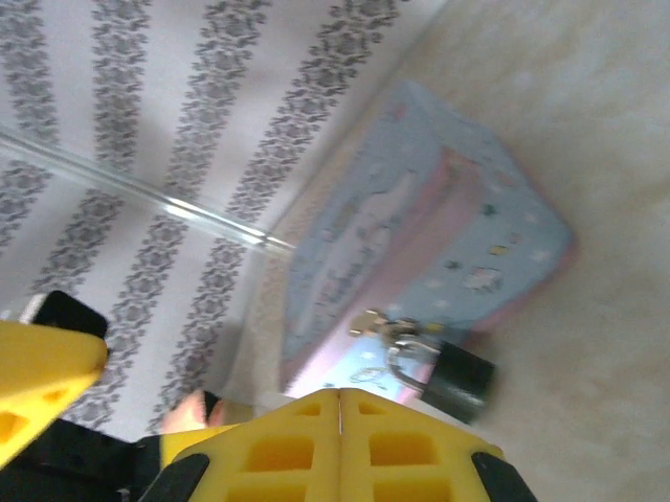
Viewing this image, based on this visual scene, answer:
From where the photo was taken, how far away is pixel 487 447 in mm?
66

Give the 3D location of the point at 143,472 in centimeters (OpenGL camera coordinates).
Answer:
(-9.5, -10.8, -20.3)

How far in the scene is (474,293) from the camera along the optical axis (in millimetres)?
195

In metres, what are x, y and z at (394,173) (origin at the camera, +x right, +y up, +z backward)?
(0.030, 0.042, -0.212)

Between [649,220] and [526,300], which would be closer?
[649,220]

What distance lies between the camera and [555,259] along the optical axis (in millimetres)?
191

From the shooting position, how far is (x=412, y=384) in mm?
210

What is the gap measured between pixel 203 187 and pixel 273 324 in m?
0.369

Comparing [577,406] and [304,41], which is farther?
[304,41]

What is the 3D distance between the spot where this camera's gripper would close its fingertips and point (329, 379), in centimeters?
14.8

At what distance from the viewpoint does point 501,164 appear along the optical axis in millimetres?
212

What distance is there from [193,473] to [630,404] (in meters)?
0.151

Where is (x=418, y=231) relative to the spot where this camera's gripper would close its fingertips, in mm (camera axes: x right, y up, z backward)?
(34, 45, -77)

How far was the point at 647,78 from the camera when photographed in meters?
0.183

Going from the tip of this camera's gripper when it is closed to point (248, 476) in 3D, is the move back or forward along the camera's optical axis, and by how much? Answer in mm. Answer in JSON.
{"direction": "back", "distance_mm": 35}

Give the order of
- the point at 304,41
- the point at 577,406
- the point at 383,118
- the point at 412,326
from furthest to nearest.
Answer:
the point at 304,41 → the point at 383,118 → the point at 412,326 → the point at 577,406

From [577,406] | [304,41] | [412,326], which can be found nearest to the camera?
[577,406]

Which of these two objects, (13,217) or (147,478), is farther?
(13,217)

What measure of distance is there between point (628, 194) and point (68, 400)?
220 mm

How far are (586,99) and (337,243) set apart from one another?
154 millimetres

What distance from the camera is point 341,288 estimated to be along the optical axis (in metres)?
0.221

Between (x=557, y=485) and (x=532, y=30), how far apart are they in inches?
10.87

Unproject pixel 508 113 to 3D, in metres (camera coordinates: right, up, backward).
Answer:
(0.114, 0.094, -0.269)

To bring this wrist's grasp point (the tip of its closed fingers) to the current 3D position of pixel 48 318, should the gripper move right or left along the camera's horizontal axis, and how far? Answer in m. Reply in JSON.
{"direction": "left", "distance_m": 0.145}

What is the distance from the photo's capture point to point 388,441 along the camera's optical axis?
0.071m

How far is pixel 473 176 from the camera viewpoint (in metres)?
0.162

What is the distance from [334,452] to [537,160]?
8.54 inches
